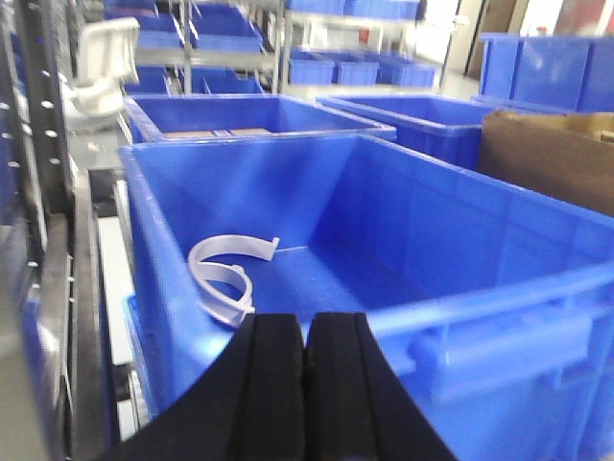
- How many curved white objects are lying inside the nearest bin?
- Just one
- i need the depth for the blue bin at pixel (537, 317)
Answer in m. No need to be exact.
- 0.26 meters
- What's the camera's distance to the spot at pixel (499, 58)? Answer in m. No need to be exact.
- 1.30 meters
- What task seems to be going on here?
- Picking items from or placing them into bins
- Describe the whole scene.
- A dark gripper points toward a large open blue plastic bin with a curved white object inside it. More blue bins stand behind it, with metal framing on the left and something brown on the right. The background is bright and blurry.
